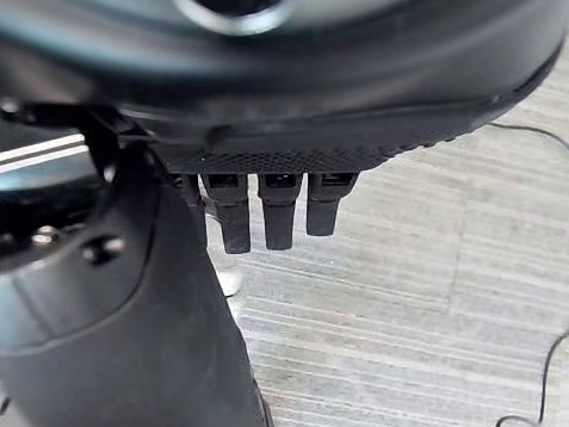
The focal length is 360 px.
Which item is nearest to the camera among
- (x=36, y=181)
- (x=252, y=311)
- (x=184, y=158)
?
(x=36, y=181)

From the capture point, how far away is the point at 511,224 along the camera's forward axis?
2.250 feet

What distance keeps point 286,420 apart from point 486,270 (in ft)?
1.50

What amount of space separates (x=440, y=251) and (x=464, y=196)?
0.364 ft

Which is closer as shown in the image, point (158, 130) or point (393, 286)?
point (158, 130)

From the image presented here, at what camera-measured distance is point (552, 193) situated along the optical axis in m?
0.69

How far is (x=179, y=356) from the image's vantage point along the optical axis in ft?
0.21

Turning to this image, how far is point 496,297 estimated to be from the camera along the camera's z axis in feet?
2.25

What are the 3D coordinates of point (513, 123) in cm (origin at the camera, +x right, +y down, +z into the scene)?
(42.2, -16.7, 67.4)

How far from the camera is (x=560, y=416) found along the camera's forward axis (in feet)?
2.30

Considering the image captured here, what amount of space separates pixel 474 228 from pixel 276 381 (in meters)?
0.46

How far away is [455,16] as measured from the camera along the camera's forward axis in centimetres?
5.2

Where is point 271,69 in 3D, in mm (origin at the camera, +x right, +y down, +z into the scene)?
(-2, -22, 53)

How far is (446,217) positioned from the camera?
675 millimetres

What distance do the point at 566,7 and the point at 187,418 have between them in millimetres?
98

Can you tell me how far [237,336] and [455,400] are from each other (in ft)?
2.46

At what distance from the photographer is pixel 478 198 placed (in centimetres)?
68.0

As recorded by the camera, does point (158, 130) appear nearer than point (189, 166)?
Yes

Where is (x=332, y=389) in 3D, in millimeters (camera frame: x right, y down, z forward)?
(86, 320, 673)

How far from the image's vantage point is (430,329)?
26.71 inches

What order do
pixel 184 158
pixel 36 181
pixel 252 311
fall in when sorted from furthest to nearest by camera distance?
pixel 252 311 → pixel 184 158 → pixel 36 181

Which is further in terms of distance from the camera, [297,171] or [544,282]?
[544,282]
